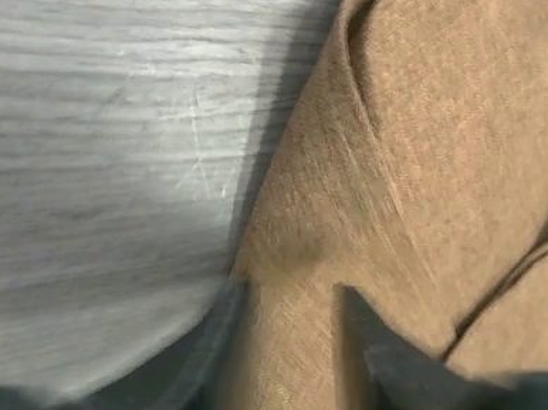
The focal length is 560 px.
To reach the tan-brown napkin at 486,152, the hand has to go right.
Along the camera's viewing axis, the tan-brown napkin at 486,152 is 0.203m out.
